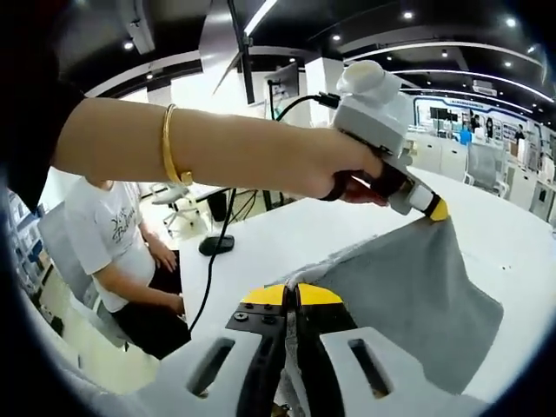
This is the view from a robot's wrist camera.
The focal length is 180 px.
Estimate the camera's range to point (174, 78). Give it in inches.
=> 119.0 in
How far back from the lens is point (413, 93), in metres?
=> 4.543 m
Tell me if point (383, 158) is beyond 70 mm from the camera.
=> yes
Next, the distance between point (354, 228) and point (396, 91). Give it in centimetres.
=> 39.6 cm
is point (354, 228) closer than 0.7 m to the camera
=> yes
